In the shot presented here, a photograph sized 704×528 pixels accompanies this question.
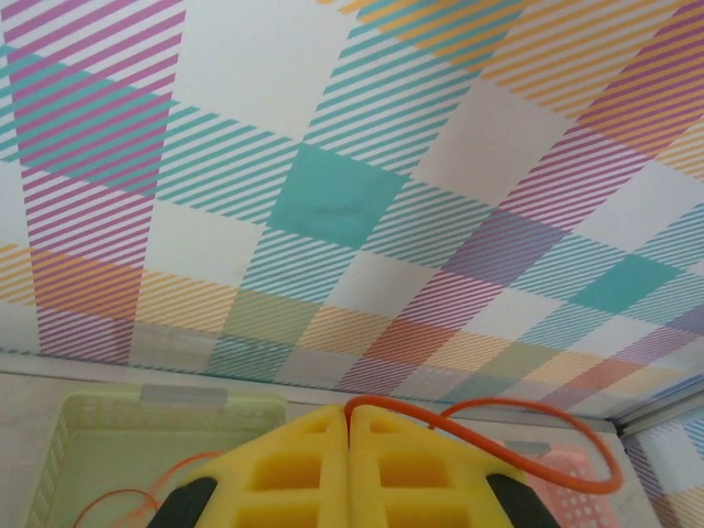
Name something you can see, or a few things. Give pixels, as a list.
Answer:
- orange cable (380,403)

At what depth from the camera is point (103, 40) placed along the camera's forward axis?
0.786 feet

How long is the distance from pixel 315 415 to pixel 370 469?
0.021 meters

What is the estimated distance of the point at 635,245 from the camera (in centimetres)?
42.1

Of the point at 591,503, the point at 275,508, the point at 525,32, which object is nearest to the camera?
the point at 275,508

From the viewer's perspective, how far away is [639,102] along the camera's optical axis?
11.76 inches

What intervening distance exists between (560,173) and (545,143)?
37 millimetres

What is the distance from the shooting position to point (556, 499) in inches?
23.82

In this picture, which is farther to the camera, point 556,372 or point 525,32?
point 556,372

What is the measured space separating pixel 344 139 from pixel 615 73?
0.183 m

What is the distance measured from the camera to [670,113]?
0.308 metres

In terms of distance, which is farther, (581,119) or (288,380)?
(288,380)

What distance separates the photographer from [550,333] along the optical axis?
0.541 metres

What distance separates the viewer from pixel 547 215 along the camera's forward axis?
37.7cm

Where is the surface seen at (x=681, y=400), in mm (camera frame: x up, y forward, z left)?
(-231, 728, -572)

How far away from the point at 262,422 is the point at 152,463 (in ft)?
0.377

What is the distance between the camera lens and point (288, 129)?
0.959 feet

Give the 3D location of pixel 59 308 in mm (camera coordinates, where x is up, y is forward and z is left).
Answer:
(-42, 417, 279)
